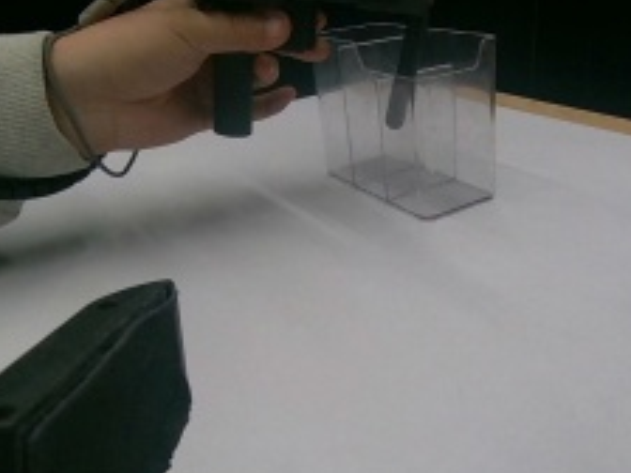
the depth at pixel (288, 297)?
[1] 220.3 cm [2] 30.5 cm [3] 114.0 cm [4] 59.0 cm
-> [2] 30.5 cm
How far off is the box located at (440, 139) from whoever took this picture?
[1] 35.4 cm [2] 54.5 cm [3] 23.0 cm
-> [1] 35.4 cm
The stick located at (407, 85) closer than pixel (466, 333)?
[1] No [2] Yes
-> [1] No
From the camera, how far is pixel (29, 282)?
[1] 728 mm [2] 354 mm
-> [2] 354 mm
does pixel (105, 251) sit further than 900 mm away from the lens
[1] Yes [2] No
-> [2] No
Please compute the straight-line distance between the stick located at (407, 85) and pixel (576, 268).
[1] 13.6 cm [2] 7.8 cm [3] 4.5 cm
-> [1] 13.6 cm
